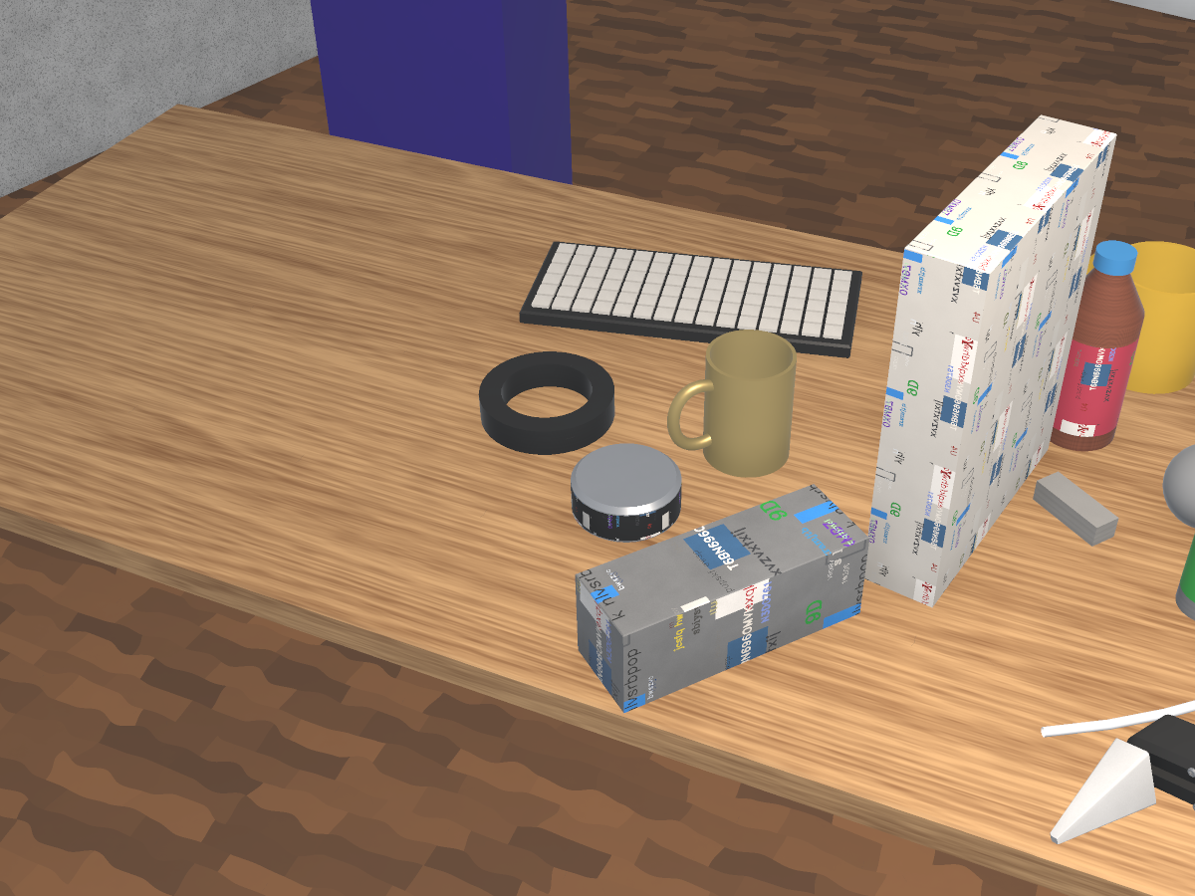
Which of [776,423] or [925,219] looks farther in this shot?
[925,219]

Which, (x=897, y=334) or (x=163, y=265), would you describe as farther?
(x=163, y=265)

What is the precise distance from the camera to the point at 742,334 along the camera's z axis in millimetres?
1163

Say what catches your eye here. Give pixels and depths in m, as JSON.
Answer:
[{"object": "can", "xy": [625, 493], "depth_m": 1.101}, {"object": "block", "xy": [1075, 509], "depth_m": 1.102}]

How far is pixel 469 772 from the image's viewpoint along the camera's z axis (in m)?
1.850

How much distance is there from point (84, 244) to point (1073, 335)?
95.7 centimetres

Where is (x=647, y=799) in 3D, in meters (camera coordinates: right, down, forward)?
(0.062, 0.435, 1.811)

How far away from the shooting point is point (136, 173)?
1593mm

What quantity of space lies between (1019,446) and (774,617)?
0.249 meters

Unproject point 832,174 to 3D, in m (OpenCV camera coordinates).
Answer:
(0.491, -0.572, 3.069)

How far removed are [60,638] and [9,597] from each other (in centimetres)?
12.8

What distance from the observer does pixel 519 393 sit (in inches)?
49.70

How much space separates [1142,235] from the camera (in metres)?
2.851

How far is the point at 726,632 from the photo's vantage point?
982mm

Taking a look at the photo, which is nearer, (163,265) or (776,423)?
(776,423)

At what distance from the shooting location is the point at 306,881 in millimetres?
1727

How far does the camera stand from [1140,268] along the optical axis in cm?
126.3

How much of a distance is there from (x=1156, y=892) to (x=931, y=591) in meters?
0.256
